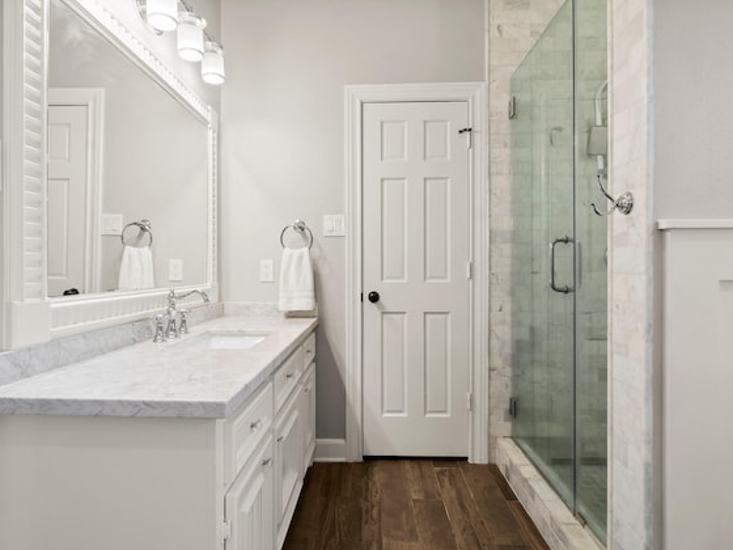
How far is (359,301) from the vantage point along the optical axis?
2701 millimetres

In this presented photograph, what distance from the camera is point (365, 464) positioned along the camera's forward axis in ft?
8.77

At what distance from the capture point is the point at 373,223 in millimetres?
2702

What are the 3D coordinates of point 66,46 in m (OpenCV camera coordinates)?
(-0.87, -0.66, 1.39)

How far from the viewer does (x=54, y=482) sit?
3.42ft

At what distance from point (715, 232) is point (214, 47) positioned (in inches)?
82.5

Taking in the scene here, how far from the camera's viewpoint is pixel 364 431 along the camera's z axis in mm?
2725

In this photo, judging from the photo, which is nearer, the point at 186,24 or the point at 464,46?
the point at 186,24

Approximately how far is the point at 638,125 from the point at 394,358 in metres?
1.75

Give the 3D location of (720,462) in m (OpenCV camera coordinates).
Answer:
(0.96, 0.51, 1.31)

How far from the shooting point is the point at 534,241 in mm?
2353

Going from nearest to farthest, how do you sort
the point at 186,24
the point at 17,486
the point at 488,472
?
the point at 17,486
the point at 186,24
the point at 488,472

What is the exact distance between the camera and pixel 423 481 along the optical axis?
2.46 meters

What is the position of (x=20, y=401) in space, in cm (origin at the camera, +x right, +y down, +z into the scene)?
(-74, 27, 103)

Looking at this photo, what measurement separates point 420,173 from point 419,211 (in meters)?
0.21

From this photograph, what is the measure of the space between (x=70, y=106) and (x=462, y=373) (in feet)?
7.16

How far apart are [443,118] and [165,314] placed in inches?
70.2

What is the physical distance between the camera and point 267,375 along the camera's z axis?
4.66ft

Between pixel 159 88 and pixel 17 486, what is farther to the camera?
pixel 159 88

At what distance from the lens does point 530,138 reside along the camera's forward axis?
94.0 inches

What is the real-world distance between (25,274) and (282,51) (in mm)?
1995

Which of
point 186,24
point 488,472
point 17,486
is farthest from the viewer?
point 488,472
